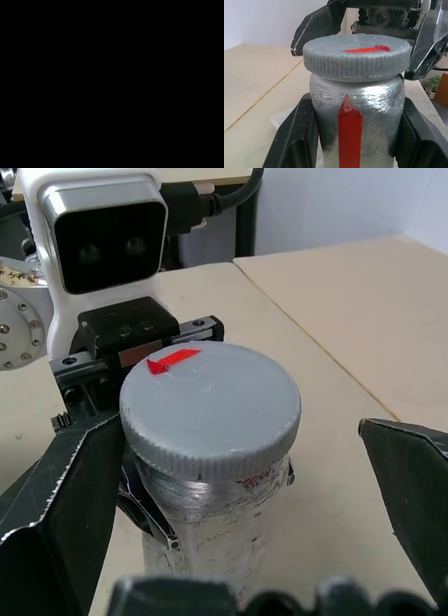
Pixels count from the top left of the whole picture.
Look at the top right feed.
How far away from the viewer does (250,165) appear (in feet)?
0.70

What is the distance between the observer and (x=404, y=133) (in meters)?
0.07

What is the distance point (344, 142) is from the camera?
0.210 ft

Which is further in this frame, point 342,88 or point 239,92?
point 239,92

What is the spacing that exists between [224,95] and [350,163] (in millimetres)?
408

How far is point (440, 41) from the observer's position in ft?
0.25

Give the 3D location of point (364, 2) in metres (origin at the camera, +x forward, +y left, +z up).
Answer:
(0.128, -0.024, 0.066)

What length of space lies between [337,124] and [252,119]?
0.29 meters

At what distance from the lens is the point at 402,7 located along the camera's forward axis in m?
0.12

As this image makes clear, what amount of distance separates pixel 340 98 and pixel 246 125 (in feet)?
0.94

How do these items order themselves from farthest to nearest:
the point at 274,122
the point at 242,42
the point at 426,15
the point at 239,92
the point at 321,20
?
the point at 242,42 > the point at 239,92 > the point at 274,122 > the point at 321,20 > the point at 426,15

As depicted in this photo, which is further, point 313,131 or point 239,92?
point 239,92

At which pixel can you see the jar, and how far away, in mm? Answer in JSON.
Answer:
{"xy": [357, 109], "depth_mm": 59}

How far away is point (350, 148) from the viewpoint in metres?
0.07

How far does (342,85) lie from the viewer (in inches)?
2.37

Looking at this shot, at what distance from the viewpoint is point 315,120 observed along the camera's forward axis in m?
0.07

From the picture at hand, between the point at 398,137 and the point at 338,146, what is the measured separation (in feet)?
0.09

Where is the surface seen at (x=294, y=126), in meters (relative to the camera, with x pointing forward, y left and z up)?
(0.065, 0.017, -0.017)
